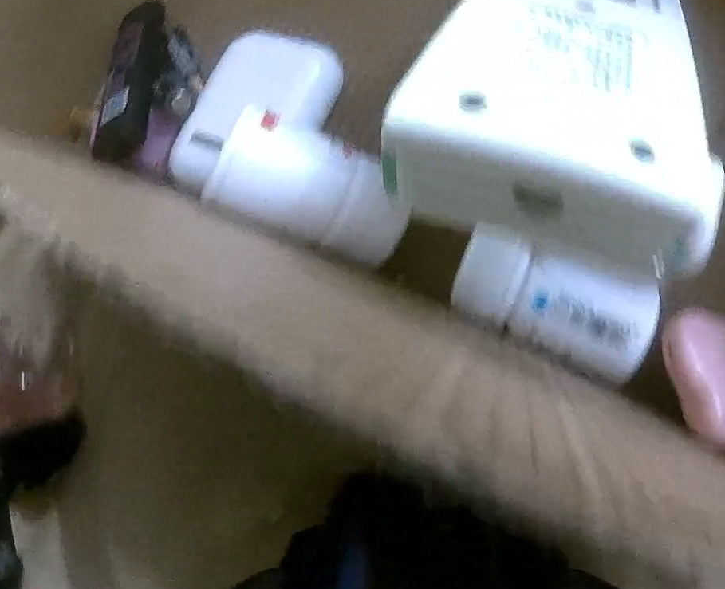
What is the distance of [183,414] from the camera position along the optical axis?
114mm

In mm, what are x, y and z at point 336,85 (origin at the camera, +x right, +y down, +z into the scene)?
(-8, -53, 117)

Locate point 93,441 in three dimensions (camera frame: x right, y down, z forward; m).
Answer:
(-0.074, 0.036, 0.115)

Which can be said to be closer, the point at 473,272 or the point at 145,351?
the point at 473,272

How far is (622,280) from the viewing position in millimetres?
83

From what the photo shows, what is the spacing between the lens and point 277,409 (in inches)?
4.34

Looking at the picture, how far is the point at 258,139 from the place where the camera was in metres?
0.097

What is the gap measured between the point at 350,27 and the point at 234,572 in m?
0.152

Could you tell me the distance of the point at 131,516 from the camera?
4.20 inches

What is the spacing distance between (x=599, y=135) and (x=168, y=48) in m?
0.129

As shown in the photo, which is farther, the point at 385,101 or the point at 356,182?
the point at 385,101

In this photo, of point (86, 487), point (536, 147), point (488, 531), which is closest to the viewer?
point (536, 147)

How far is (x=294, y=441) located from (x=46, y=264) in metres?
0.100

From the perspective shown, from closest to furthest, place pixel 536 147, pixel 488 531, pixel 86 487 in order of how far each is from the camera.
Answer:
pixel 536 147, pixel 488 531, pixel 86 487

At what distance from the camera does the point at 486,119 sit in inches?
2.69

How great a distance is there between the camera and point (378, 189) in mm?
95

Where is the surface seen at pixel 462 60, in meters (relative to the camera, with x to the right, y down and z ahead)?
(0.015, -0.040, 0.075)

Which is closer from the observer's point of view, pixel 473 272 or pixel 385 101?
pixel 473 272

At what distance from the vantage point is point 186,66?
130mm

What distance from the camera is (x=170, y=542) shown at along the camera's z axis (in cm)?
10.4

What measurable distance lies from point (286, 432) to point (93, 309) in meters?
0.069

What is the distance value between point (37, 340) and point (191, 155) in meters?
0.074

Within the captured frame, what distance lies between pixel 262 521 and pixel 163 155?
3.79 inches
